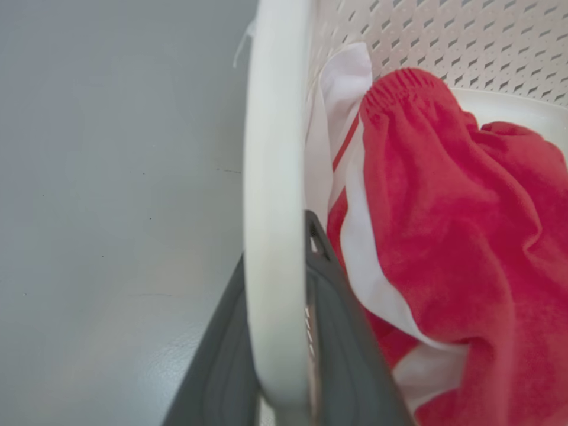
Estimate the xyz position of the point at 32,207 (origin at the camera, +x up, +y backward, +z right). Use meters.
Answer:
(0.004, -0.195, -0.176)

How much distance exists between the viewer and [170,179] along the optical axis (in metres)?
0.205

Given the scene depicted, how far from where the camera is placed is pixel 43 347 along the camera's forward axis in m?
0.194

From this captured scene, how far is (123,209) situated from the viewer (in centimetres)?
20.1

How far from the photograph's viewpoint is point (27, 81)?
19.9 cm

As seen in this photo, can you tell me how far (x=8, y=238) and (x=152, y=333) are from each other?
121mm

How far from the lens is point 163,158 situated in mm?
205

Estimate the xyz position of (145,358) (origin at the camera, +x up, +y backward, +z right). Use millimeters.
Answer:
(-100, -197, -95)

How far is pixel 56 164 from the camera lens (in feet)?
0.650

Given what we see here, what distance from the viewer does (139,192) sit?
0.665 feet

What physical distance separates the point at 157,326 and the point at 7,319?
0.348 feet

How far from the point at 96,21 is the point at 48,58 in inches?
1.77

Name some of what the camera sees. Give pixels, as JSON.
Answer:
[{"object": "handle bar", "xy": [273, 177]}]

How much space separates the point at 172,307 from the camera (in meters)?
0.200

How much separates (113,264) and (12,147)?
4.45 inches
